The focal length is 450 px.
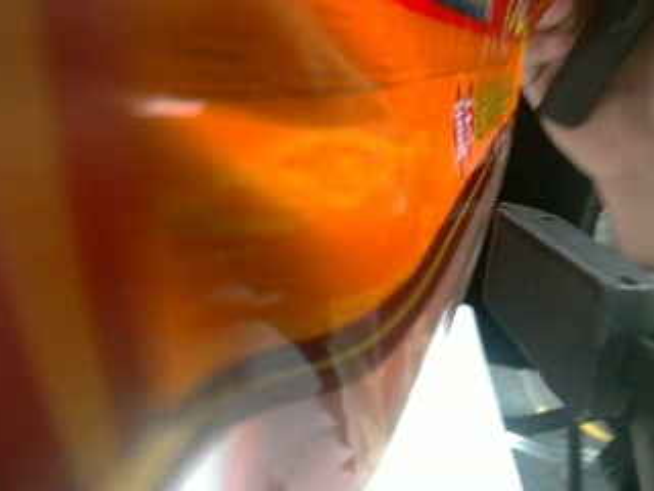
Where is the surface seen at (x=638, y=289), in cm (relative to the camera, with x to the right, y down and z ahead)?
(4.6, 0.7, 6.6)

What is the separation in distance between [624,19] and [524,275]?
0.182 m

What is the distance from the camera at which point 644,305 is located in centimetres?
6.7

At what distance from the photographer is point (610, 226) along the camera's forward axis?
0.288 m

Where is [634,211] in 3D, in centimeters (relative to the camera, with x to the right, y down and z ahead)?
(17.6, -1.9, 25.6)

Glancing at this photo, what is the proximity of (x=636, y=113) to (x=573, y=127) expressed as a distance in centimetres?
2.8

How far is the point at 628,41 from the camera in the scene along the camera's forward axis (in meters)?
0.202

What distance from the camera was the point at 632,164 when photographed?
236 millimetres

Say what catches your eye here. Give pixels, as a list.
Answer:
- bag (295, 205)

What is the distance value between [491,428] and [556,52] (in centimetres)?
22.0

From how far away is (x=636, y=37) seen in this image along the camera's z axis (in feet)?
0.663

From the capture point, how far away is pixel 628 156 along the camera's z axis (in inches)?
9.22

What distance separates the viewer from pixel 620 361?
0.226ft

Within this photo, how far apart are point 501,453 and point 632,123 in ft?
0.642

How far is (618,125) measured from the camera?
0.745ft
